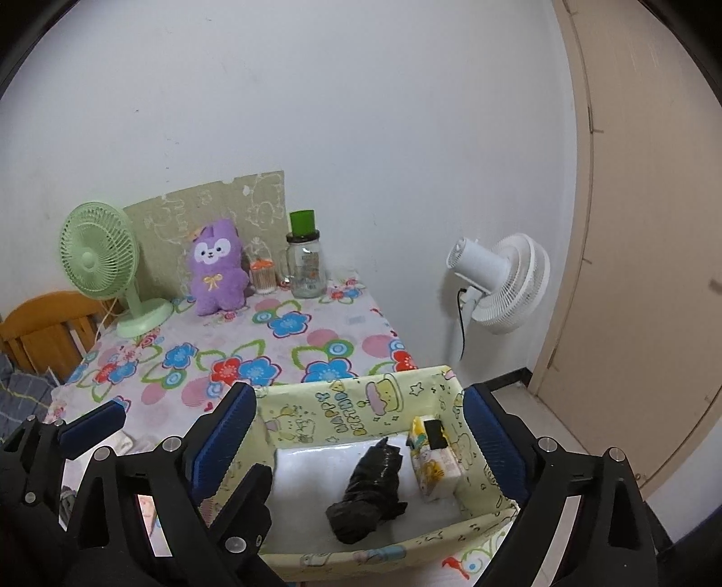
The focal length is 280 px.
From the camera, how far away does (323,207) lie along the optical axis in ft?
2.15

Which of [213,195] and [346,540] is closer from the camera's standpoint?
[346,540]

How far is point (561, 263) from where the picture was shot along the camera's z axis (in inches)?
36.61

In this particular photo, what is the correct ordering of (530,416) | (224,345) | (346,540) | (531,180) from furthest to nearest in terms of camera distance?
(530,416) → (531,180) → (224,345) → (346,540)

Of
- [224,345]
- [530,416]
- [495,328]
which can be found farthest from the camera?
[530,416]

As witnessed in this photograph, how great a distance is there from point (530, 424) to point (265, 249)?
4.195 ft

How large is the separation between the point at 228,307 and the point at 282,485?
432 mm

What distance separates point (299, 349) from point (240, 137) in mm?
512

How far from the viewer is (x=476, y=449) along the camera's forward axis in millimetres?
174

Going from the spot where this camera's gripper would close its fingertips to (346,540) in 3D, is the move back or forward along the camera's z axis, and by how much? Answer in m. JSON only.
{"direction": "forward", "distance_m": 0.031}

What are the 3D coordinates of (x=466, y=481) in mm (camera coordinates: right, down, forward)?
(87, 139, 182)

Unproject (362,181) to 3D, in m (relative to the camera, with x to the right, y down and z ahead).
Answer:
(0.009, -0.323, 0.650)

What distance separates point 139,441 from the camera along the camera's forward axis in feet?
0.82

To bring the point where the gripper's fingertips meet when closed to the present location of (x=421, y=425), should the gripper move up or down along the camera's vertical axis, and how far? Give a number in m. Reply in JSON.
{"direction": "down", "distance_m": 0.068}

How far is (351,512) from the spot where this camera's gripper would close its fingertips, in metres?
0.12

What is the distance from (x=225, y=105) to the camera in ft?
1.55

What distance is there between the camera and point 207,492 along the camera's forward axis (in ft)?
0.20

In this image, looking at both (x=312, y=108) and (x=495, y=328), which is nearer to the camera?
(x=312, y=108)

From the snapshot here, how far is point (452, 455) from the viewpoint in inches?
7.90

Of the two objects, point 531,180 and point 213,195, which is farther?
point 531,180

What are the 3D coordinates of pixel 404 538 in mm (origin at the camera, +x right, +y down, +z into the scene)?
(38, 191, 172)

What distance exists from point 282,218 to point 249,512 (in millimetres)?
660

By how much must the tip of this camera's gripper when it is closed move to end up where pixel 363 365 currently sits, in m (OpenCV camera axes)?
(0.006, 0.044, 0.270)

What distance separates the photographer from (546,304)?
99.7 centimetres

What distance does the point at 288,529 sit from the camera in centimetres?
18.5

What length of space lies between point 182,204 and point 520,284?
0.84 m

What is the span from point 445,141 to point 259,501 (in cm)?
82.1
